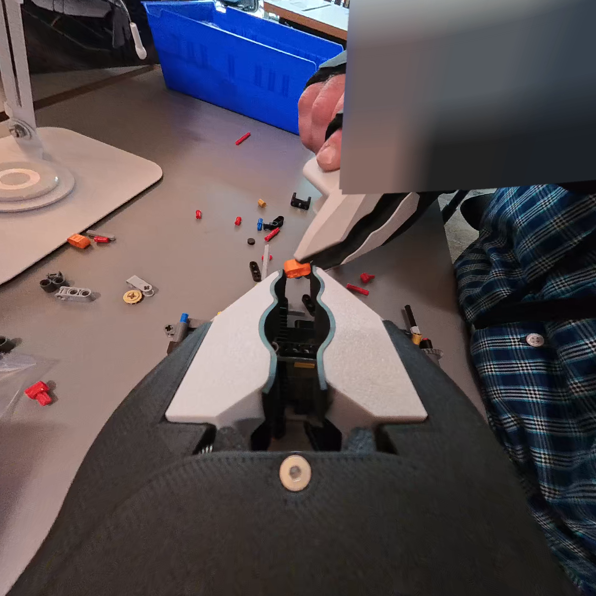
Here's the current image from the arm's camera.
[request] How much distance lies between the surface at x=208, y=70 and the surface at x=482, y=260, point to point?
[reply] approx. 50.2 centimetres
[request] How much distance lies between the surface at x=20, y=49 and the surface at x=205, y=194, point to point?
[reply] approx. 18.0 centimetres
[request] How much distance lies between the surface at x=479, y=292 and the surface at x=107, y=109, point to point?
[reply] approx. 54.8 centimetres
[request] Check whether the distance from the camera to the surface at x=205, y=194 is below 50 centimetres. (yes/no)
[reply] yes
